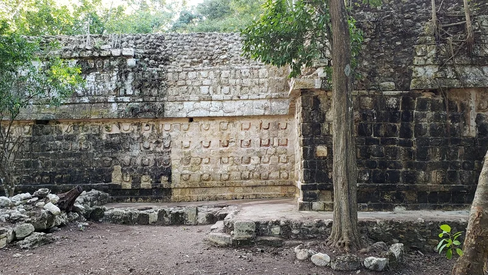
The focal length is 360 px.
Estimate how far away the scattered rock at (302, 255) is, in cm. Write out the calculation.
Edges: (295, 254), (311, 255)
Real size ≈ 22.2 cm
Size in the image = sqrt((311 - 295)^2 + (255 - 254)^2) = 16 px
Distance from the camera = focal length * real size / size in the image = 360 * 22.2 / 16 = 499.5 cm
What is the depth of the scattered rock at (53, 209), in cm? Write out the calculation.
Edges: (45, 204), (60, 213)
Real size ≈ 31.0 cm
Size in the image = sqrt((60 - 45)^2 + (213 - 204)^2) = 17 px
Distance from the camera = focal length * real size / size in the image = 360 * 31.0 / 17 = 656.5 cm
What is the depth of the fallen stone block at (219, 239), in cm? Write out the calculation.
Edges: (207, 238), (232, 240)
Real size ≈ 39.6 cm
Size in the image = sqrt((232 - 207)^2 + (240 - 238)^2) = 25 px
Distance from the camera = focal length * real size / size in the image = 360 * 39.6 / 25 = 570.2 cm
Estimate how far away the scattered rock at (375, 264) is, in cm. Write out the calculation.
Edges: (363, 262), (387, 265)
Real size ≈ 31.1 cm
Size in the image = sqrt((387 - 363)^2 + (265 - 262)^2) = 24 px
Distance from the camera = focal length * real size / size in the image = 360 * 31.1 / 24 = 466.5 cm
